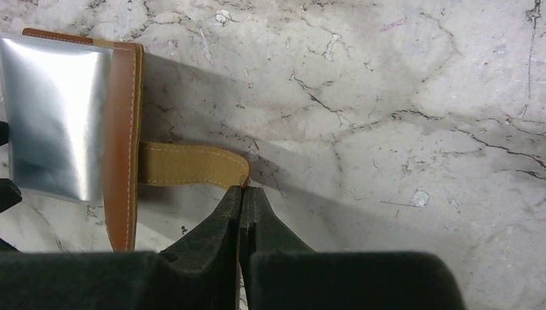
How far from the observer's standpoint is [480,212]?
145 millimetres

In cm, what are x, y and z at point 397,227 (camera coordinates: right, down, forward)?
(5.8, 3.4, 15.7)

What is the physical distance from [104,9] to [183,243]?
6.79 inches

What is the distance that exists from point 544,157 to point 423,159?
0.142 ft

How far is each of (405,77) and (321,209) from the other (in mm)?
73

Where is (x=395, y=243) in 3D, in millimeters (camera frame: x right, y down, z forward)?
(58, 42, 159)

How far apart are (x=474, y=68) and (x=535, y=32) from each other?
2.3 cm

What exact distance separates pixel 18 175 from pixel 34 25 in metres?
0.10

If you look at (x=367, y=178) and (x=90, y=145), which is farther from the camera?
(x=90, y=145)

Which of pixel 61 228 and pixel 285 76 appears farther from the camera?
pixel 61 228

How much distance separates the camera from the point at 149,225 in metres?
0.21

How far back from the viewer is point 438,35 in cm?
13.9

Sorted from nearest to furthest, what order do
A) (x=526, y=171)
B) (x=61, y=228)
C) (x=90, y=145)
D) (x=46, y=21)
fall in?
(x=526, y=171)
(x=90, y=145)
(x=46, y=21)
(x=61, y=228)

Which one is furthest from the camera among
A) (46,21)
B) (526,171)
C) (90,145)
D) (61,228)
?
(61,228)

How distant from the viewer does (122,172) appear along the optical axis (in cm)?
15.2

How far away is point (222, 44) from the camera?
0.17 metres

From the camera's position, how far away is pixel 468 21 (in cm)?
13.5

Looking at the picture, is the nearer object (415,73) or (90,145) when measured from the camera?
(415,73)

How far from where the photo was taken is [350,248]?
16.7cm

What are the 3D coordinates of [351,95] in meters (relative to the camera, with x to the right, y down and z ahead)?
(0.036, -0.028, 0.155)

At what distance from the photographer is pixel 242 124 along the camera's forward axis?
0.17m

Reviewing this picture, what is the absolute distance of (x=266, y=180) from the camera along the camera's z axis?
0.18 metres

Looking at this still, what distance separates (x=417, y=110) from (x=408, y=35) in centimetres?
3.2
